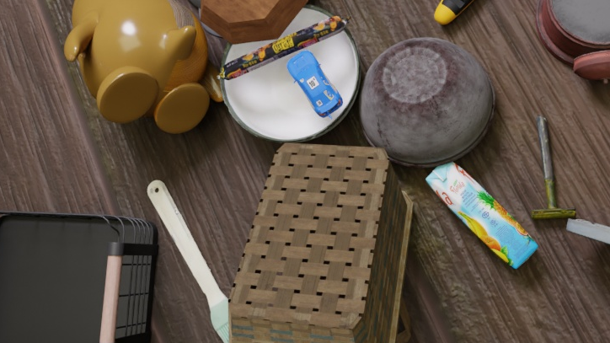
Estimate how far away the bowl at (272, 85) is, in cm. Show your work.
Opposite edges: (219, 81), (360, 81)
Physical span ~ 15.4 cm
Apparent span = 360 - 219 = 141 px
Focal length ~ 770 px
Depth = focal length * physical span / apparent span = 770 * 15.4 / 141 = 84.1 cm
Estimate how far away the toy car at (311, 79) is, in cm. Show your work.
Opposite edges: (294, 54), (333, 111)
Physical span ~ 6.9 cm
Apparent span = sqrt((333 - 294)**2 + (111 - 54)**2) = 69 px
Depth = focal length * physical span / apparent span = 770 * 6.9 / 69 = 77.0 cm
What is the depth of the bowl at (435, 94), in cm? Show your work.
Opposite edges: (359, 102), (495, 102)
Physical span ~ 13.9 cm
Apparent span = 495 - 359 = 136 px
Depth = focal length * physical span / apparent span = 770 * 13.9 / 136 = 78.7 cm
